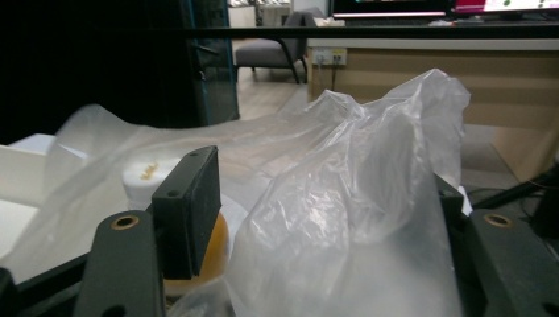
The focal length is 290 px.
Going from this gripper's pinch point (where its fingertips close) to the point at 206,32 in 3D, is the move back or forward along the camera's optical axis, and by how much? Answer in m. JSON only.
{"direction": "forward", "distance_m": 1.006}

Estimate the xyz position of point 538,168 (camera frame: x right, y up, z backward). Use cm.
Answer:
(129.4, -5.2, -141.8)

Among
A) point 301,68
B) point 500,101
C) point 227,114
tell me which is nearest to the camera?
point 500,101

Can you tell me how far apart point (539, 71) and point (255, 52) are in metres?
2.55

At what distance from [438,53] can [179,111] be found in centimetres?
131.5

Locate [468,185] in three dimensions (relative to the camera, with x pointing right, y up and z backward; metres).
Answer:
(1.042, -0.151, -1.563)

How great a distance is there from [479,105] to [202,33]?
129.9 centimetres

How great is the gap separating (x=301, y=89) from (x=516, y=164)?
2048 millimetres

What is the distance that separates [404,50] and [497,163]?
39.35 inches

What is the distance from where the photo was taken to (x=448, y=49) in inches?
50.38

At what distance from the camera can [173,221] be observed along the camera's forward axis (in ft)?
0.24

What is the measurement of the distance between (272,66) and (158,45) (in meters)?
2.07

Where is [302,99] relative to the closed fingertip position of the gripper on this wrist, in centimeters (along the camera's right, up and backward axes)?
(22.4, 57.9, -271.1)

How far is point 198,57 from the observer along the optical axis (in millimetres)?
1542

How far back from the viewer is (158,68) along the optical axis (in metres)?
1.43

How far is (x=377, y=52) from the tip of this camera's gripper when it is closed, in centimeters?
143.9

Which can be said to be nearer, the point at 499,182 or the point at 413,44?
the point at 413,44

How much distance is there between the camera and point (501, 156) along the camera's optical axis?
1.78 meters

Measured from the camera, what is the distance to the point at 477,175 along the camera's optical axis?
64.51 inches

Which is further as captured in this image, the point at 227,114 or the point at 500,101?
the point at 227,114

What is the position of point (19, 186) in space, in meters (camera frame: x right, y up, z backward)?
(-0.349, -0.039, -0.382)

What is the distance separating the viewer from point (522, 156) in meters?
1.54

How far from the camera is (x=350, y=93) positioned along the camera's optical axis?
1.51 metres

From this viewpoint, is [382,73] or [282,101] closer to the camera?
[382,73]

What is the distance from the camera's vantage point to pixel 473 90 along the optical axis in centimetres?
133.1

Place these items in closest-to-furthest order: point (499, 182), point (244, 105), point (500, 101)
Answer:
point (500, 101), point (499, 182), point (244, 105)

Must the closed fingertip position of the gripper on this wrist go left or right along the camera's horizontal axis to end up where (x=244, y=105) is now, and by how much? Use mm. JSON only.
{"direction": "left", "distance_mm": 343}
